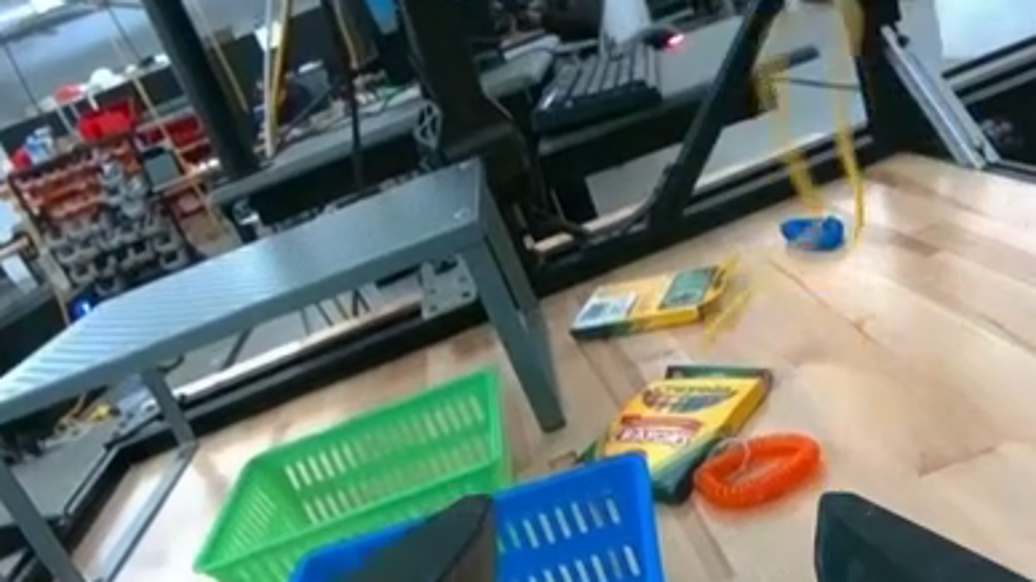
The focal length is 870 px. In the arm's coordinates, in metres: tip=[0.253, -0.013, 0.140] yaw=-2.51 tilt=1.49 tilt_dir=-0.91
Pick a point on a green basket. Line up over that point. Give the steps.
Green basket: at (407, 457)
Where the gripper would land: below the picture
Error right in the picture: about -0.170 m
Error up in the picture: about 0.330 m
Picture right, in the arm's axes = (cos(yaw), sin(yaw)) = (cos(-2.51), sin(-2.51)) = (-0.807, -0.590)
Picture up, in the arm's axes = (-sin(yaw), cos(yaw)) = (0.590, -0.807)
Move = error right * picture right + error up * picture up = -0.170 * (-0.807, -0.590) + 0.330 * (0.590, -0.807) = (0.332, -0.166) m
Goal = tip + move = (0.253, -0.013) + (0.332, -0.166) = (0.585, -0.179) m
Length of the move = sqrt(0.332^2 + (-0.166)^2) = 0.371 m
Lined up before the move (within 0.02 m)? 0.371 >= 0.02, so no
